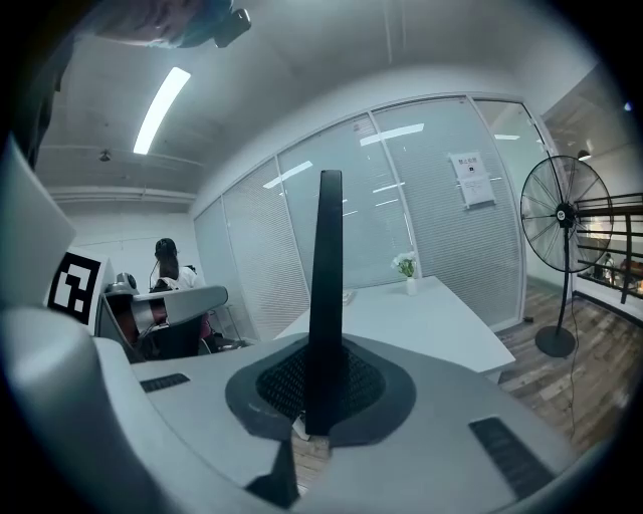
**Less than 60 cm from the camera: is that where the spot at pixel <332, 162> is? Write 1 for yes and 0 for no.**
0

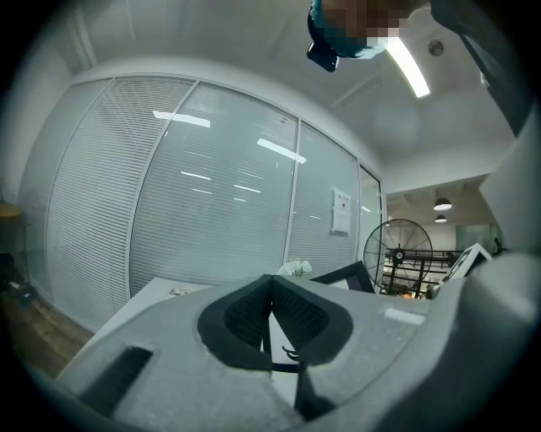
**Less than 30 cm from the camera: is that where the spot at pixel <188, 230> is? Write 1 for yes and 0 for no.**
0

